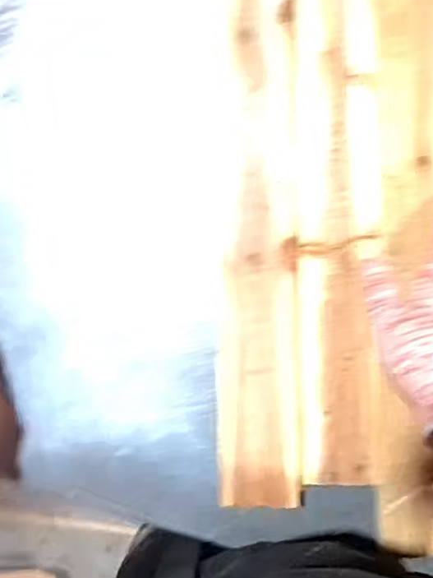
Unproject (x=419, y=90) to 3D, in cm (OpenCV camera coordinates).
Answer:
(15.6, -15.2, 45.9)

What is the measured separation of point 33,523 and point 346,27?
1.14 metres

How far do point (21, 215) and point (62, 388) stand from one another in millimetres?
144

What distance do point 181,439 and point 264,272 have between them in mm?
165

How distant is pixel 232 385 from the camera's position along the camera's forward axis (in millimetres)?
461

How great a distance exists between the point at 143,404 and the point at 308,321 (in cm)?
15.8

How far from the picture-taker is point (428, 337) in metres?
0.40

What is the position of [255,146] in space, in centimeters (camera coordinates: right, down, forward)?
(2.9, -10.5, 44.9)

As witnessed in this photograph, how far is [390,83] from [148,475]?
0.37 m

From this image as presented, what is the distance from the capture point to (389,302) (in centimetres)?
42.1

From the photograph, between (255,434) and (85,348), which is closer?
(255,434)

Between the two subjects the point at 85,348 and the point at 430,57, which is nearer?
the point at 430,57

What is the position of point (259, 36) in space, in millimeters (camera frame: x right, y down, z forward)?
(32, -184, 444)

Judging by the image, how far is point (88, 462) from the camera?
0.50 metres

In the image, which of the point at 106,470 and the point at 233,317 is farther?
the point at 106,470

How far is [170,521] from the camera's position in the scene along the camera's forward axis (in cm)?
50.5

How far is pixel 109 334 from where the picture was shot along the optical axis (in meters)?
0.52

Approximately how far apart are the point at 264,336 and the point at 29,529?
1003mm

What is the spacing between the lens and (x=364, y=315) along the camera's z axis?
18.37 inches

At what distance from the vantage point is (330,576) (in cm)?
31.1

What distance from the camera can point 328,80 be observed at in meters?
0.46
